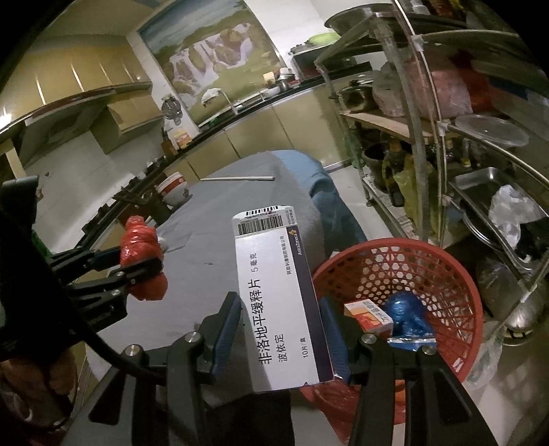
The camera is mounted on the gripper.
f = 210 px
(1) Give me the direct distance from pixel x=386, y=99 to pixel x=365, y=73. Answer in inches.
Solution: 44.1 in
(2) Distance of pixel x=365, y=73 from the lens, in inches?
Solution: 44.3 in
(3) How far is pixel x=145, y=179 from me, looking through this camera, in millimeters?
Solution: 1119 mm
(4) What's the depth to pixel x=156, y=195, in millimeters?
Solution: 670 mm
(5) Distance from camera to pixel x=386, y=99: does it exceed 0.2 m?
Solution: yep
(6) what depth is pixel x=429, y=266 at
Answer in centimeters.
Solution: 24.1 cm
